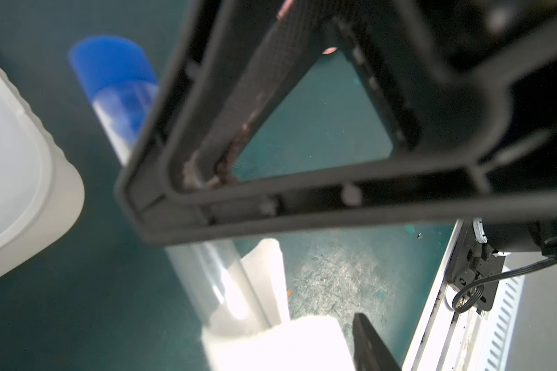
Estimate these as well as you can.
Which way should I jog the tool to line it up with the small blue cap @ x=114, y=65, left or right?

Left, as far as I can tell.

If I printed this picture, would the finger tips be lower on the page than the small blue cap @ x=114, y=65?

Yes.

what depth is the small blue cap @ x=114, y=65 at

Roughly 2.0 inches.

